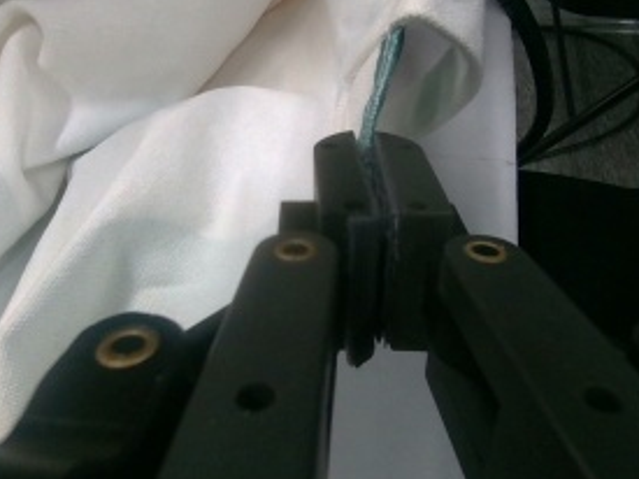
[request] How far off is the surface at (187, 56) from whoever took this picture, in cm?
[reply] 20.1
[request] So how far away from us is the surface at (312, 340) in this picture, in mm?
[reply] 64
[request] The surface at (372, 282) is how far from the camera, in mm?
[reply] 92
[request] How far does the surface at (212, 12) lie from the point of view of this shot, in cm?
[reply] 19.9
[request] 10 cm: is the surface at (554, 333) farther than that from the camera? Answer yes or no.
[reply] No
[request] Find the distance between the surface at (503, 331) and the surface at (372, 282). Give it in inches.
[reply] 1.2
